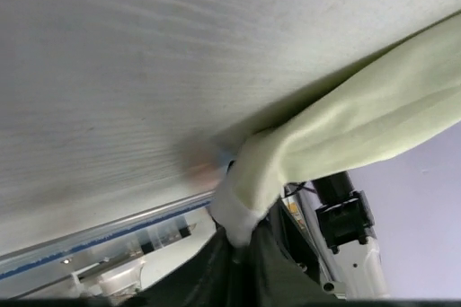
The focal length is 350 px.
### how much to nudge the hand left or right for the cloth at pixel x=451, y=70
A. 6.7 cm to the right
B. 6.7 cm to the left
A

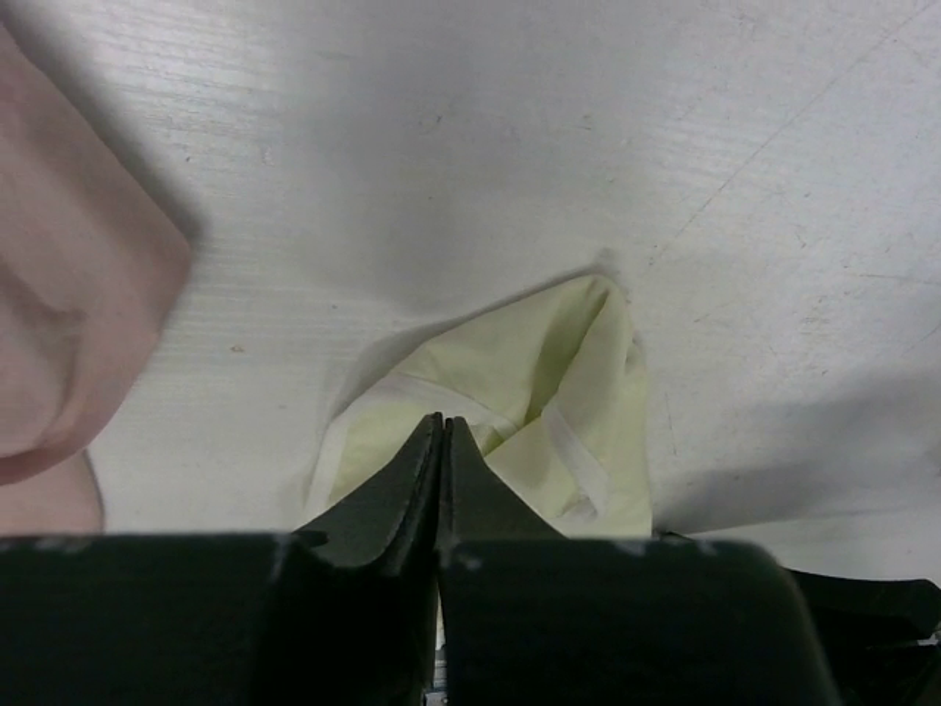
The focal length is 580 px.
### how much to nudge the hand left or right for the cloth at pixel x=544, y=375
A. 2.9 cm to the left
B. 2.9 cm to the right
B

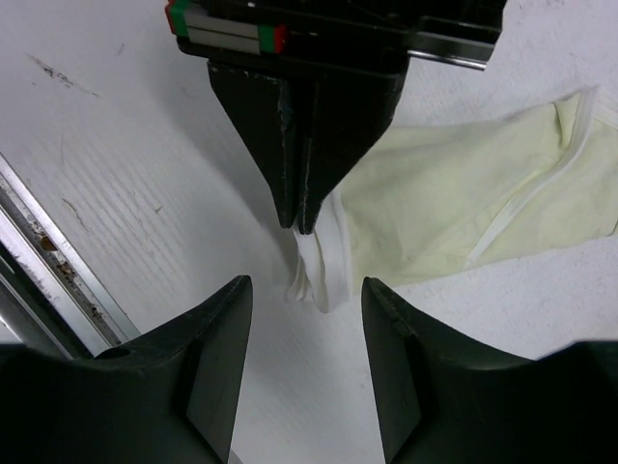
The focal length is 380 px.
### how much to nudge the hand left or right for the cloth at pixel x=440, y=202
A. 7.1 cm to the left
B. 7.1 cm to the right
B

